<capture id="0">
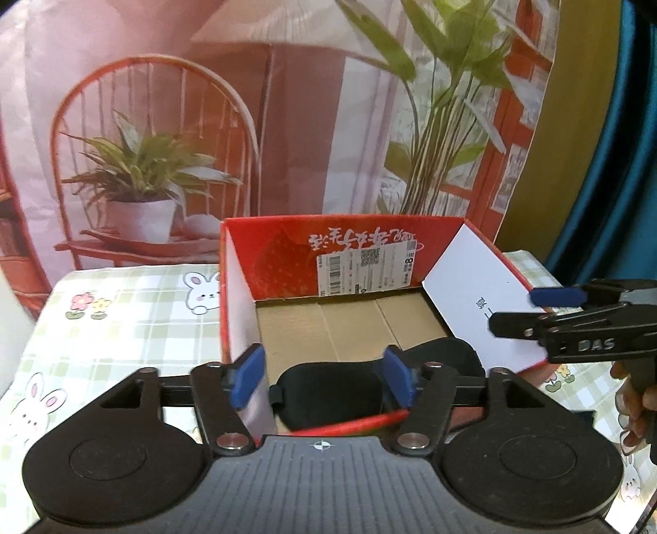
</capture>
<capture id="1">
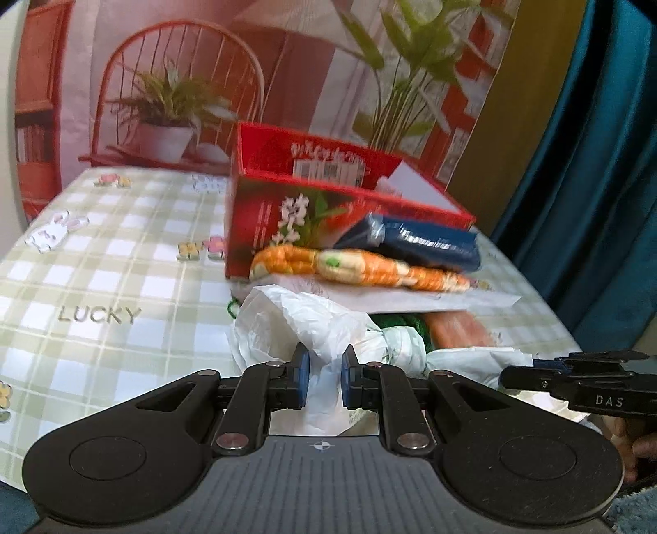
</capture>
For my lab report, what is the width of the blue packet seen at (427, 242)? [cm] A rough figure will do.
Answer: Something like 4 cm.
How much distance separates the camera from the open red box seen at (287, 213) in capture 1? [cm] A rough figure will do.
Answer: About 30 cm.
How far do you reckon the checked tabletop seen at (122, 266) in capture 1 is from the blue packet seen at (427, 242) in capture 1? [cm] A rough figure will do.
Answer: The distance is about 32 cm.
